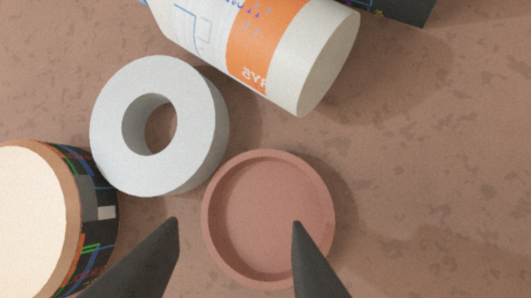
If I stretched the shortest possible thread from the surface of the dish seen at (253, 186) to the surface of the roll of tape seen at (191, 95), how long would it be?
~0.5 cm

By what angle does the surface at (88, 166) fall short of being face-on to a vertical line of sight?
~90 degrees

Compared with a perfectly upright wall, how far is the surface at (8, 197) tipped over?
~90 degrees

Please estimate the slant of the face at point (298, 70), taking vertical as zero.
~62 degrees

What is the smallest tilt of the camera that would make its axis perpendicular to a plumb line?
~74 degrees

